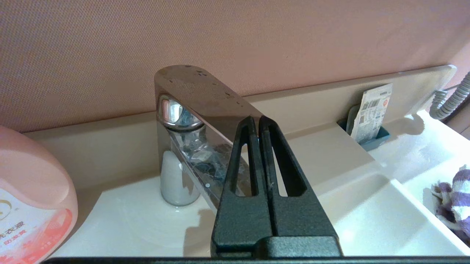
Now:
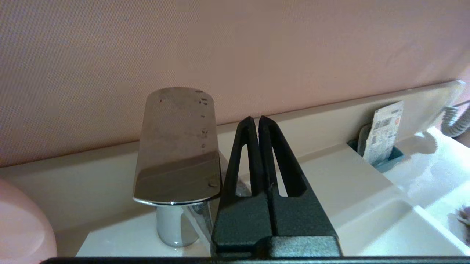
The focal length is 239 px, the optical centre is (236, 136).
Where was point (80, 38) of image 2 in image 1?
[95, 19]
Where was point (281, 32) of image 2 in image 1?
[274, 15]
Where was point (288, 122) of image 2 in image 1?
[281, 100]
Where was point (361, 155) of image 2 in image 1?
[349, 134]
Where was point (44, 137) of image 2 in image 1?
[64, 106]
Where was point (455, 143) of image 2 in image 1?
[441, 125]
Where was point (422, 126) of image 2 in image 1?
[412, 108]
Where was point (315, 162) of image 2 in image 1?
[305, 139]
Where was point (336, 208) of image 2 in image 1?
[321, 178]
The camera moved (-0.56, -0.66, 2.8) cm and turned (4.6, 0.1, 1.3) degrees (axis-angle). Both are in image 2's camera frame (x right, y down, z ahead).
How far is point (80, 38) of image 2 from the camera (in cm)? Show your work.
Same point in image 1: (95, 19)
Lens distortion: small
Corrected for the turn = (95, 19) rotated by (-4.6, -0.1, -1.3) degrees = (97, 45)
Disparity in x = 97 − 80 = 17 px
Pixels from centre = 97 − 236 = -139 px
Depth = (focal length × move right − pixels from centre × move ahead) ÷ disparity = (239 × (-0.56) − (-139) × 2.8) ÷ 17 = (-133.84 − (-389.2)) ÷ 17 = 255.36 ÷ 17 = 15.0 cm
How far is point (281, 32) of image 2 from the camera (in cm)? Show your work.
Same point in image 1: (274, 15)
Lens distortion: small
Corrected for the turn = (274, 15) rotated by (-4.6, -0.1, -1.3) degrees = (270, 37)
Disparity in x = 270 − 281 = -11 px
Pixels from centre = 270 − 236 = 34 px
Depth = (focal length × move right − pixels from centre × move ahead) ÷ disparity = (239 × (-0.56) − 34 × 2.8) ÷ (-11) = (-133.84 − 95.2) ÷ (-11) = -229.04 ÷ (-11) = 20.8 cm
